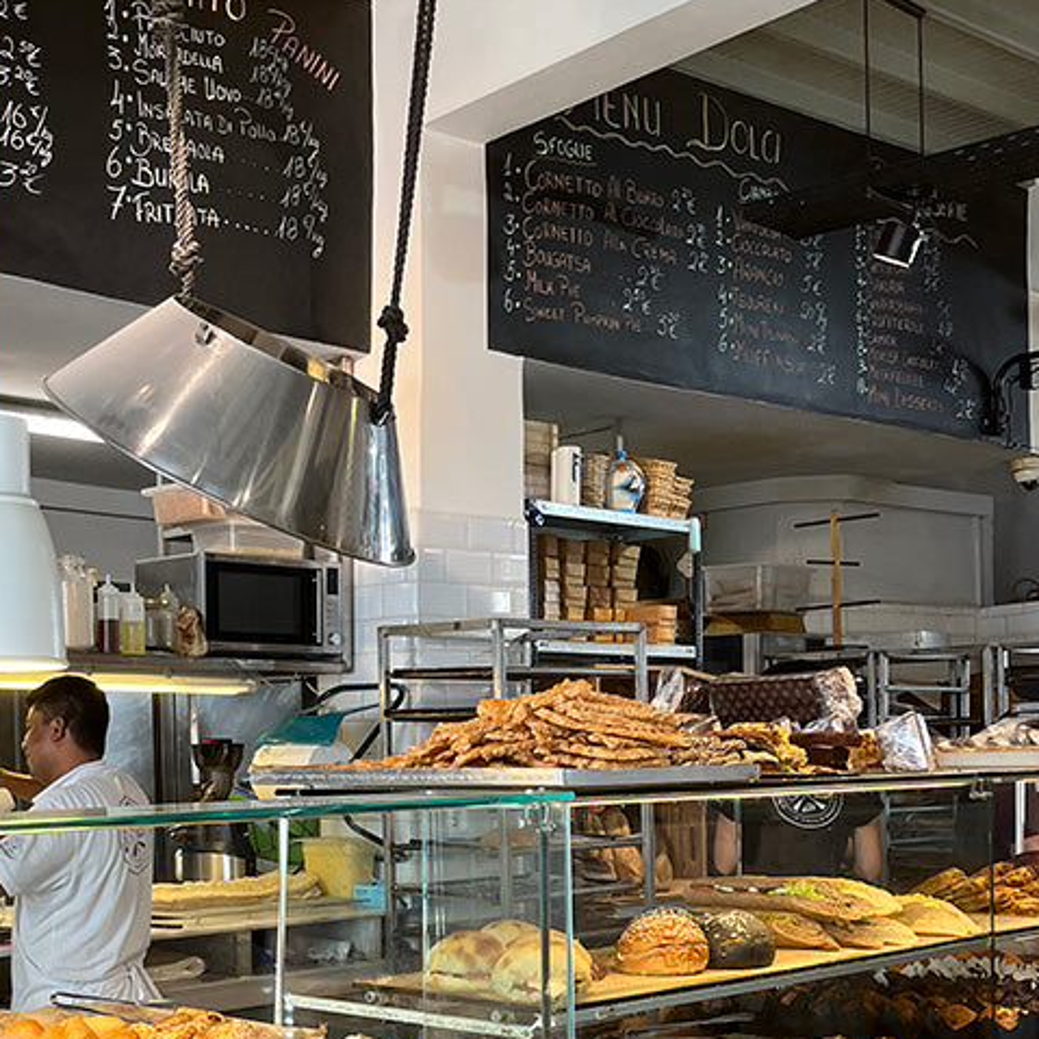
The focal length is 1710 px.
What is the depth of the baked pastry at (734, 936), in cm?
341.1
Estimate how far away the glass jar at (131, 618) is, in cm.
516.8
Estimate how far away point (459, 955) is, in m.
2.713
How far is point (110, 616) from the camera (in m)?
5.129
